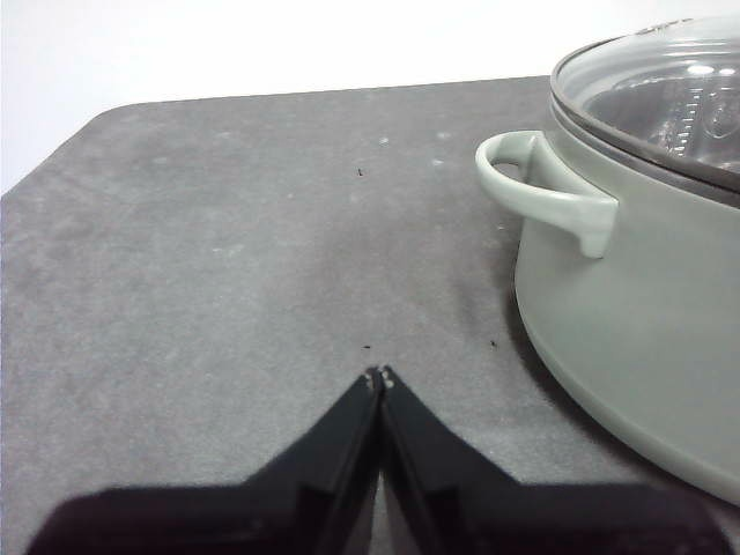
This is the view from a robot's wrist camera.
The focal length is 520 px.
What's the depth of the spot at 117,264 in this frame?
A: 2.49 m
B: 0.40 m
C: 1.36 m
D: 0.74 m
B: 0.40 m
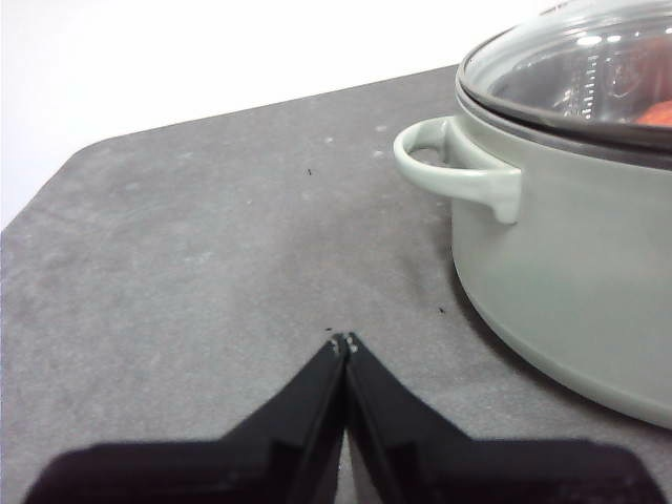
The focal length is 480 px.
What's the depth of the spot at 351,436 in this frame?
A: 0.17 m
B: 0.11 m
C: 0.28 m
B: 0.11 m
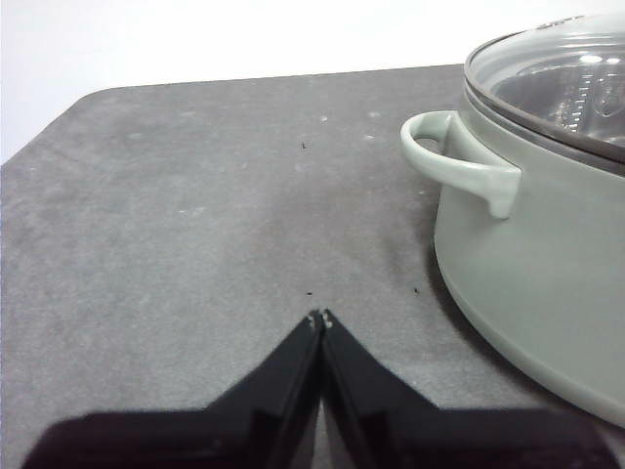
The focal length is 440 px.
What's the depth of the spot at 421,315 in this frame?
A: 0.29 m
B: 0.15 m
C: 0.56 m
A: 0.29 m
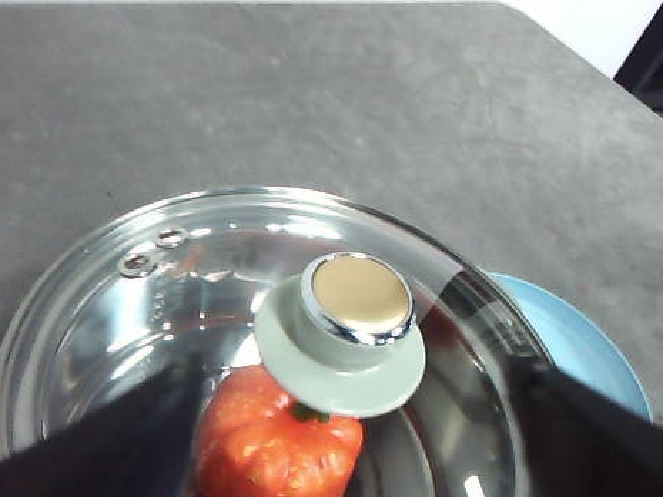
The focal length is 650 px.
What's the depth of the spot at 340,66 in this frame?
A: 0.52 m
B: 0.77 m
B: 0.77 m
